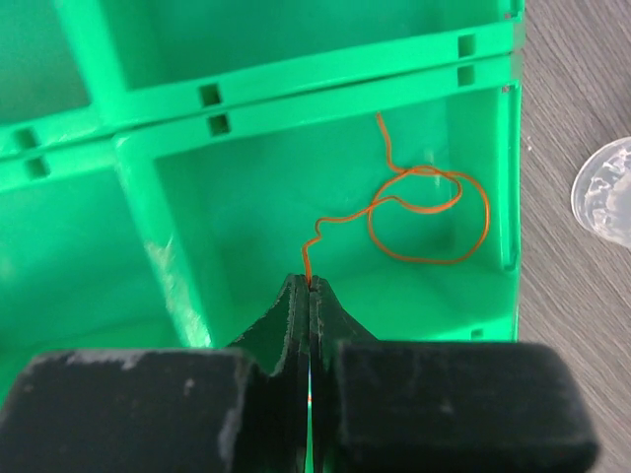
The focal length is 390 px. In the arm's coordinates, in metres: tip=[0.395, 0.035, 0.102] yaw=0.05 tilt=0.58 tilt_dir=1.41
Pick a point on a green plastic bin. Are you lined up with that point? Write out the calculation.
Green plastic bin: at (95, 68)
Spot straight below the gripper: (289, 227)
Error right in the image ≈ -0.065 m
Error up in the image ≈ 0.077 m
Image right, in the arm's axes = (cos(yaw), sin(yaw)) = (cos(0.05), sin(0.05)) = (0.999, 0.050)
Image up, in the arm's axes = (-sin(yaw), cos(yaw)) = (-0.050, 0.999)
Move = error right × image right + error up × image up = -0.065 × (0.999, 0.050) + 0.077 × (-0.050, 0.999) = (-0.069, 0.074) m
Goal = tip + move = (0.395, 0.035) + (-0.069, 0.074) = (0.326, 0.109) m
Distance to move = √((-0.069)² + 0.074²) = 0.101 m
Lined up (within 0.02 m)? 0.101 ≥ 0.02, so no
